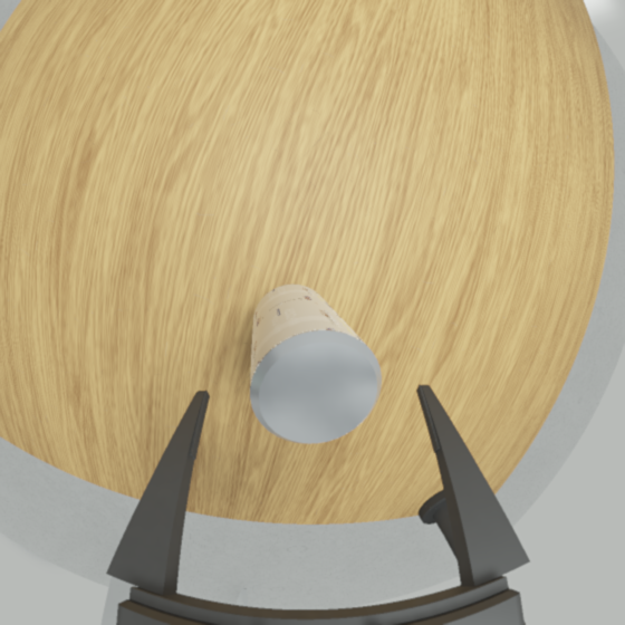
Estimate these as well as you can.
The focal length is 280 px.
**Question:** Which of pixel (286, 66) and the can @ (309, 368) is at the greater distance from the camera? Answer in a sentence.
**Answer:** From the camera's viewpoint, the farther of pixel (286, 66) and the can @ (309, 368) is pixel (286, 66).

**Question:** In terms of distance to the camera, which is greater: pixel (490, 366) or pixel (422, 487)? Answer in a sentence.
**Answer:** Of the pair pixel (490, 366) and pixel (422, 487), the one farther out is pixel (422, 487).

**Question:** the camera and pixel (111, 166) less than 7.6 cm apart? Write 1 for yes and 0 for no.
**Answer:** 0

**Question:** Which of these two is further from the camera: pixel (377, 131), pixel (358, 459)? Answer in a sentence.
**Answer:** Between pixel (377, 131) and pixel (358, 459), the one lying at greater depth is pixel (358, 459).

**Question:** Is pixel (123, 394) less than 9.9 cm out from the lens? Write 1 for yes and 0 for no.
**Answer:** 0

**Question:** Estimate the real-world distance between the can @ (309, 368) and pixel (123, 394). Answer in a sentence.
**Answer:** Pixel (123, 394) lies at a distance from the can @ (309, 368) of about 22.8 cm.

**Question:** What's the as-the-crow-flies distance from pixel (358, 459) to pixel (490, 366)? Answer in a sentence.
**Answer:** From pixel (358, 459) to pixel (490, 366) it is 20.5 cm.

